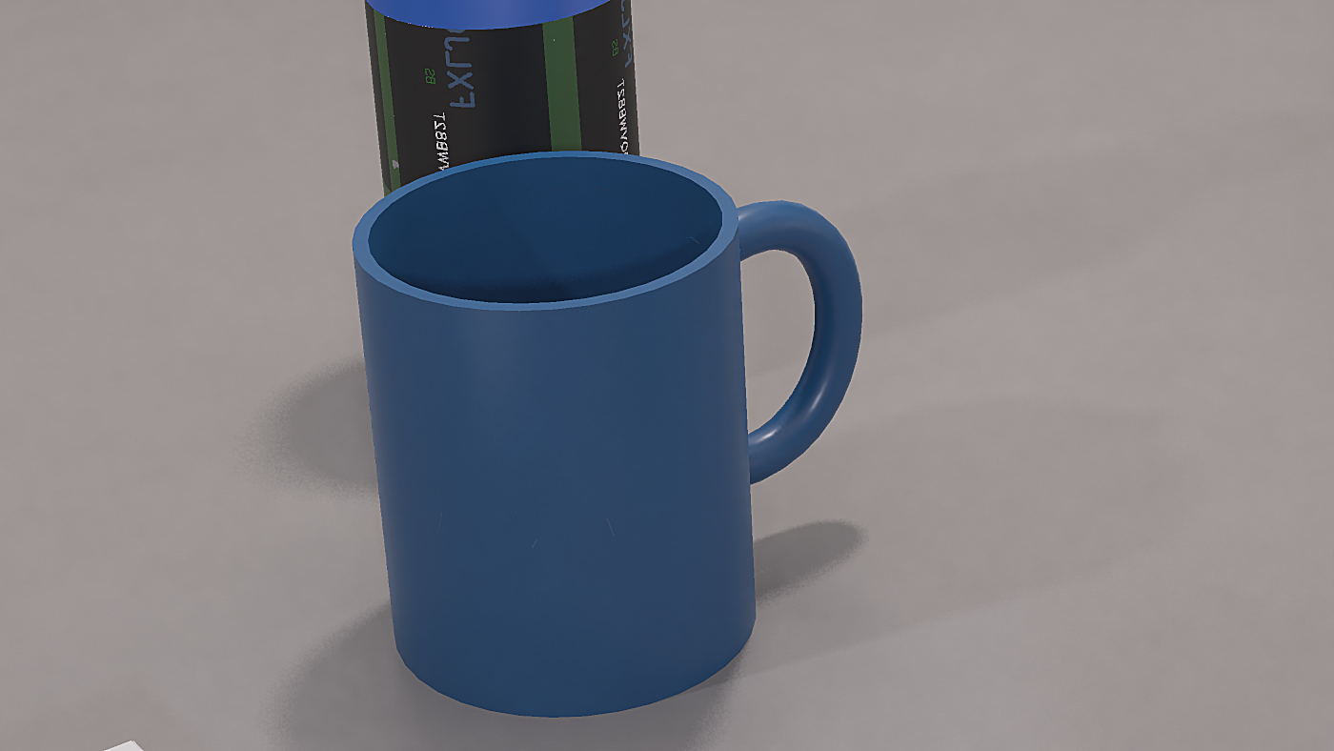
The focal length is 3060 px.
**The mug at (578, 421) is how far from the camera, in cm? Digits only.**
55.4

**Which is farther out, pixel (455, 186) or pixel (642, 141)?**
pixel (642, 141)

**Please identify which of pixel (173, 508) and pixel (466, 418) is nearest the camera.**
pixel (466, 418)

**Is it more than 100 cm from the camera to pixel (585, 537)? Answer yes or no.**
No

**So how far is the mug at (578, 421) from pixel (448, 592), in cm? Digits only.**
4.8

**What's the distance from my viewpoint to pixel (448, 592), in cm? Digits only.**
57.7

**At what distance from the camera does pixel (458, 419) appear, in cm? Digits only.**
55.7

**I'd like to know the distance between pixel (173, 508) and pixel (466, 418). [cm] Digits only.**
12.9

